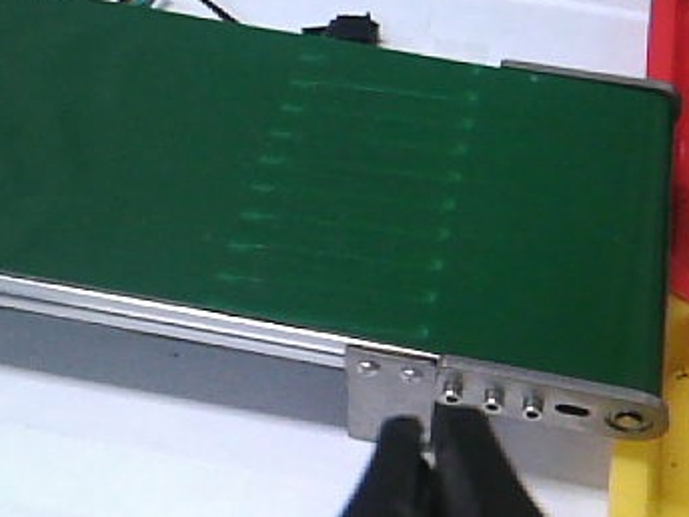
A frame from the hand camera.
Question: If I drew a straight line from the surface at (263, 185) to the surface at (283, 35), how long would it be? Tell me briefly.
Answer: I'd say 8.5 cm.

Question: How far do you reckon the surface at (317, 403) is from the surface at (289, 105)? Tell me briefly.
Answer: 12.5 cm

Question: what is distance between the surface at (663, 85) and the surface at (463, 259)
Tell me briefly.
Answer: approx 13.0 cm

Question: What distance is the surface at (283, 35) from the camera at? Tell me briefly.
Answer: About 43.7 cm from the camera.

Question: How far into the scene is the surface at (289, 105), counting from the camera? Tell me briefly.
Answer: Its depth is about 41.3 cm.

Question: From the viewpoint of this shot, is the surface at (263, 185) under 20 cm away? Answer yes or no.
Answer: No

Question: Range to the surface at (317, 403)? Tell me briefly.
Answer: Its depth is about 41.3 cm.

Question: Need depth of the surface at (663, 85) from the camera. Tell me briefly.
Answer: Around 41.6 cm.

